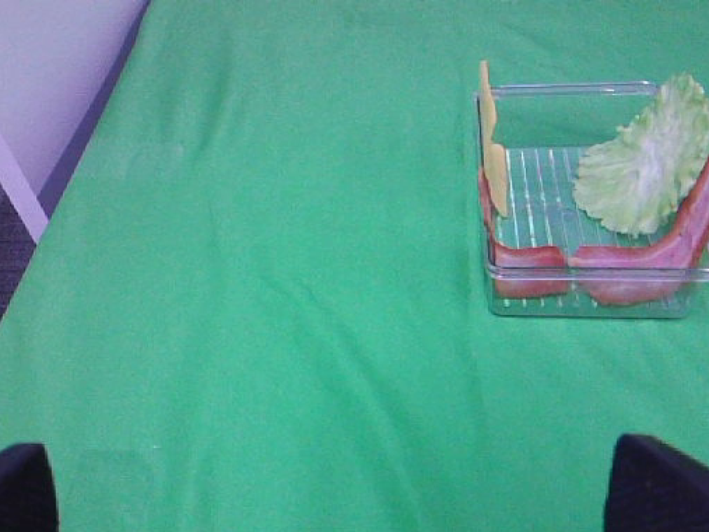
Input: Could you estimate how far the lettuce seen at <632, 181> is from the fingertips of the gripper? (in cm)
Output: Straight-line range from the fingertips to the lettuce seen at <632, 181>: 43 centimetres.
